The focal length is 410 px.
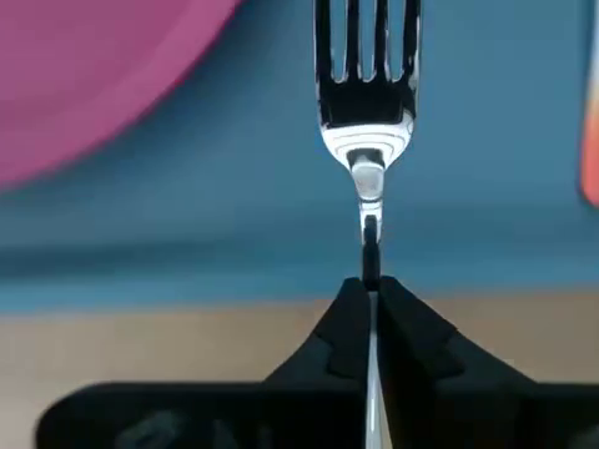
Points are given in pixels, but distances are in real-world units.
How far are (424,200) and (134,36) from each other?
0.130 meters

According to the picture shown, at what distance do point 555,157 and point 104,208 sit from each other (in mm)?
182

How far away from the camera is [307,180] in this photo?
0.533 ft

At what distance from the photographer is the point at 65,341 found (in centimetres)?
17.4

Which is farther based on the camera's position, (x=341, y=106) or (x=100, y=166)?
(x=100, y=166)

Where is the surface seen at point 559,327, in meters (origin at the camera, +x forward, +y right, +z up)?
(0.156, 0.106, -0.042)

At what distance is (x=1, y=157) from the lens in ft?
0.519

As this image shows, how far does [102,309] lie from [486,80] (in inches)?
7.11

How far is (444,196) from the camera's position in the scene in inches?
6.20

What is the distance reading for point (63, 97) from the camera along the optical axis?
16.5cm

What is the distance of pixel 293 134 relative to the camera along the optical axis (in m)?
0.163

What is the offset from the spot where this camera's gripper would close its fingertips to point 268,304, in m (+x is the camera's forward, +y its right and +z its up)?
(0.058, -0.032, -0.014)

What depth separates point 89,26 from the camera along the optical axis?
6.54 inches

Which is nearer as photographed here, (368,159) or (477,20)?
(368,159)

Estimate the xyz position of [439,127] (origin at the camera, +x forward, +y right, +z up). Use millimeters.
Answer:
(159, 56, 39)

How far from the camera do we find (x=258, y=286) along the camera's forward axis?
16.6 cm

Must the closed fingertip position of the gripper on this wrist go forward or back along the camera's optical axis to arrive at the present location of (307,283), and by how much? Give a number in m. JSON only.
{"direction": "forward", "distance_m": 0.057}

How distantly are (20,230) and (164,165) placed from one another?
64mm

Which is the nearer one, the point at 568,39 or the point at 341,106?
the point at 341,106

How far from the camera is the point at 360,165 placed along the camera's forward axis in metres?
0.102

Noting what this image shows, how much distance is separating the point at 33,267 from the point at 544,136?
0.703ft

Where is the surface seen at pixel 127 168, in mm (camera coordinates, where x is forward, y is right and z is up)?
(169, -68, 22)

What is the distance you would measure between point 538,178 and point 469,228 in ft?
0.112

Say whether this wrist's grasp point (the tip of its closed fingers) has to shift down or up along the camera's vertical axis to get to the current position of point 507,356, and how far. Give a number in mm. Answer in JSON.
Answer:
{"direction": "down", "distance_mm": 35}

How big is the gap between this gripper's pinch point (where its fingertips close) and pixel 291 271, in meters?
0.062
